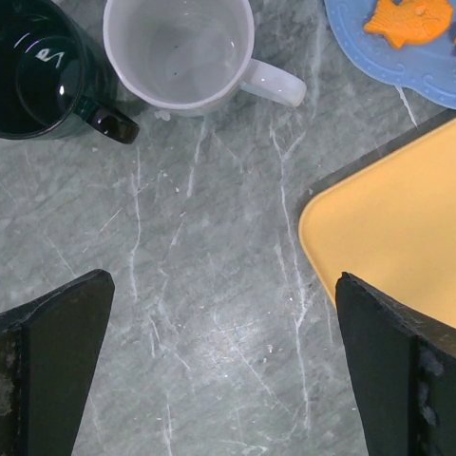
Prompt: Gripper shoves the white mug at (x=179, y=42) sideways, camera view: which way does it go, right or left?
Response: left

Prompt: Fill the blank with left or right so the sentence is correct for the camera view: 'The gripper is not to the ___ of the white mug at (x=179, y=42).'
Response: left

